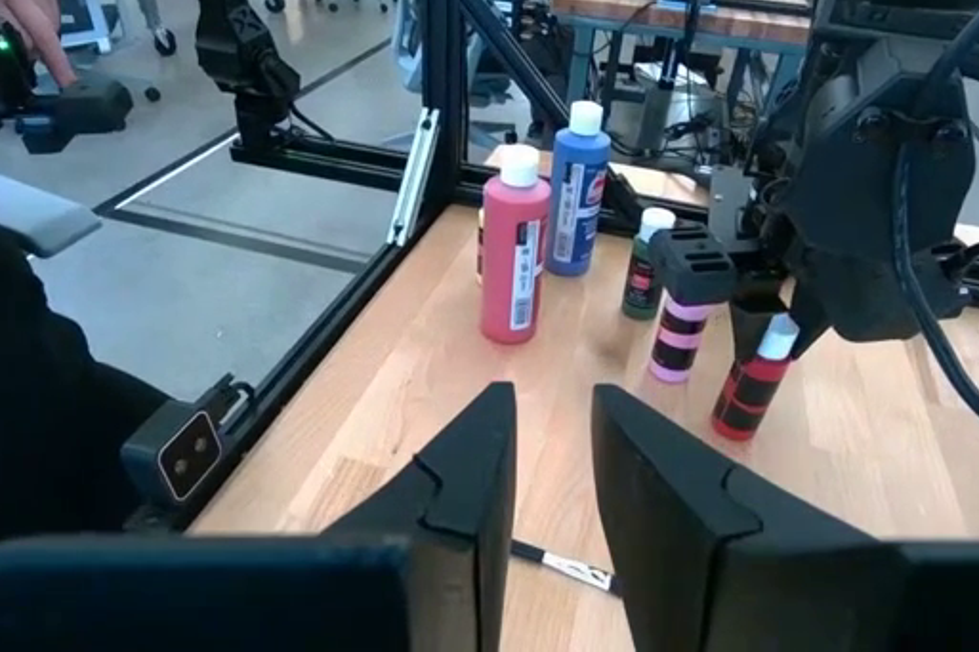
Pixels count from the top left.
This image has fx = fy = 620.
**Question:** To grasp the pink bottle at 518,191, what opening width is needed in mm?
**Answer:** 47

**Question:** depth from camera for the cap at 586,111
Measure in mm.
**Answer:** 536

